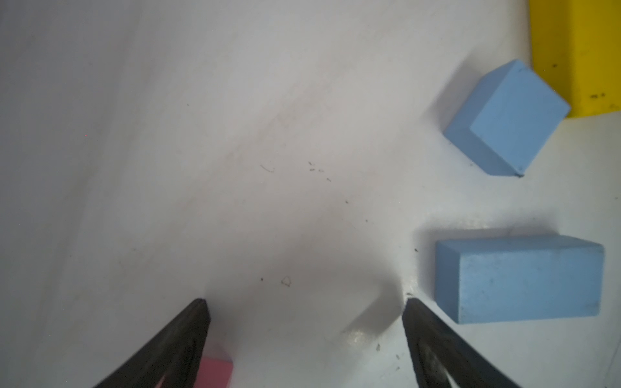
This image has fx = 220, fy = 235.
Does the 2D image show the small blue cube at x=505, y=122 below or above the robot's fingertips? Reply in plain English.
In the 2D image, the small blue cube at x=505, y=122 is above the robot's fingertips.
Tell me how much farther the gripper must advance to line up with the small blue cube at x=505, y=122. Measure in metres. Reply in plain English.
The fingertips would draw level with the small blue cube at x=505, y=122 after a forward move of 0.020 metres.
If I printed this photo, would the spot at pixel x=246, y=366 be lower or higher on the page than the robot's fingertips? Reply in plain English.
In the photo, the spot at pixel x=246, y=366 appears lower than the robot's fingertips.
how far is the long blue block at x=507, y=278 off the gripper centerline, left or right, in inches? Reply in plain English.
The left/right gap between the gripper fingers and the long blue block at x=507, y=278 measures 3.1 inches to the right.
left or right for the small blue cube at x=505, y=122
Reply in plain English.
To reach the small blue cube at x=505, y=122, the hand has to go right.
